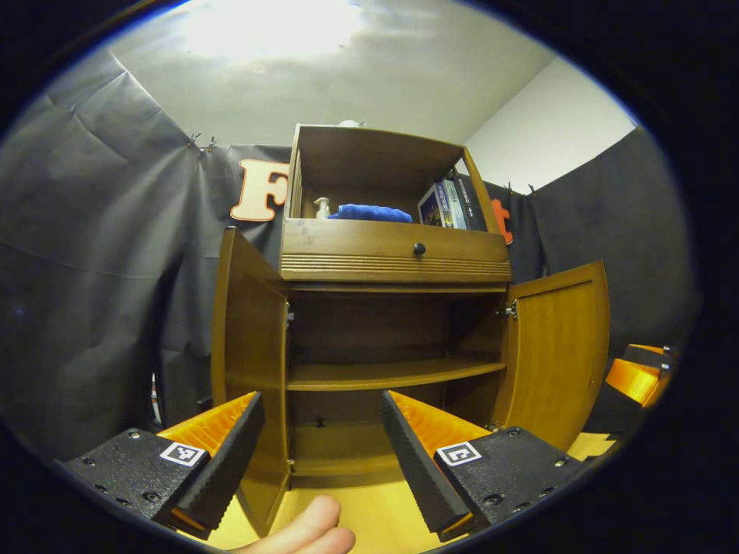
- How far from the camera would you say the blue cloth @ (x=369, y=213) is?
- Looks like 52.6 centimetres.
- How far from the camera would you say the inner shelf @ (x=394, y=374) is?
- Looks like 52.9 centimetres.
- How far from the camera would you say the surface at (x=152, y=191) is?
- Looks like 46.8 centimetres.
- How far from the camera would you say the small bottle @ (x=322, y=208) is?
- Looks like 69.9 centimetres.
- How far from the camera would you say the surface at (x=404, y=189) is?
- Looks like 89.8 centimetres.
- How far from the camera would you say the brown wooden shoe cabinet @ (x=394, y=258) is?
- Looks like 48.3 centimetres.
